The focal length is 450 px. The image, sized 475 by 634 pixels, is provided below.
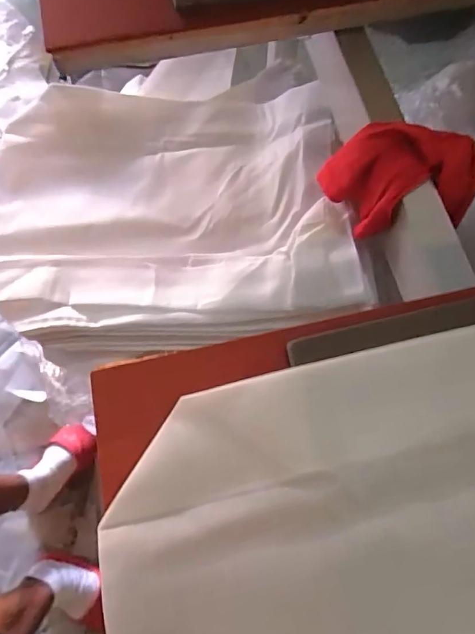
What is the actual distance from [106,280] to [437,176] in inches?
14.96

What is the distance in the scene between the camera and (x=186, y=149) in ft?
2.099

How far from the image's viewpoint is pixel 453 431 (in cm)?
26.5

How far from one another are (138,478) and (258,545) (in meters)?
0.078

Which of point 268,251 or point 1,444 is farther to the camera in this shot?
point 1,444

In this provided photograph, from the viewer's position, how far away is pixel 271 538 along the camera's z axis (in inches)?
9.91

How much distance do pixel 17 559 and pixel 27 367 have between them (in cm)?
45.7

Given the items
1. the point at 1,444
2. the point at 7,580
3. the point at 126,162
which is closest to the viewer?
the point at 126,162

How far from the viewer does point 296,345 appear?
0.955 feet

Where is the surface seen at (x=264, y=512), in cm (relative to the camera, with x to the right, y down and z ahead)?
(1.5, 11.0, 25.7)

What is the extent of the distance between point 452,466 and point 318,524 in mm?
84

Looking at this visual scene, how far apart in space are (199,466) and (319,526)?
0.075 metres

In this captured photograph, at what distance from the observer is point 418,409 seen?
0.270 m

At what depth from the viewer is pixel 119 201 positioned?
2.004 ft

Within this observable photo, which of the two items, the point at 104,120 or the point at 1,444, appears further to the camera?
the point at 1,444

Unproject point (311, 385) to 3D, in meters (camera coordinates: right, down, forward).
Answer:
(0.045, 0.041, 0.274)

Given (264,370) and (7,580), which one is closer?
(264,370)

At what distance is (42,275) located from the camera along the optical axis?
1.836 ft

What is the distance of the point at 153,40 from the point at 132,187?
239 mm

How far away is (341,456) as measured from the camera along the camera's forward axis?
263 millimetres

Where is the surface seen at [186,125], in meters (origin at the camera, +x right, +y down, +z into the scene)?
(-0.073, -0.273, 0.643)

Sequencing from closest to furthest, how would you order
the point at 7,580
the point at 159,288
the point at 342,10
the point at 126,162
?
1. the point at 342,10
2. the point at 159,288
3. the point at 126,162
4. the point at 7,580

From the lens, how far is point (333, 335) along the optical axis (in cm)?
29.1
